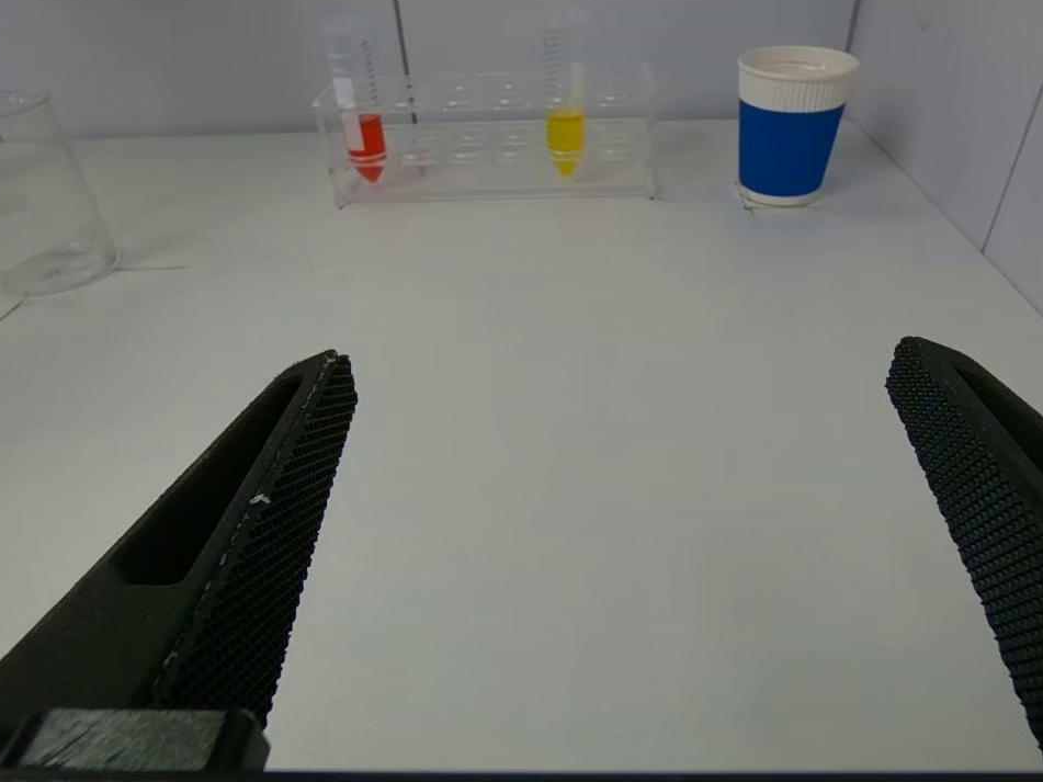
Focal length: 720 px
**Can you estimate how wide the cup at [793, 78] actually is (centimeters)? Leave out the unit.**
6.2

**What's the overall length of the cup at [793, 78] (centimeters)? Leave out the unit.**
10.8

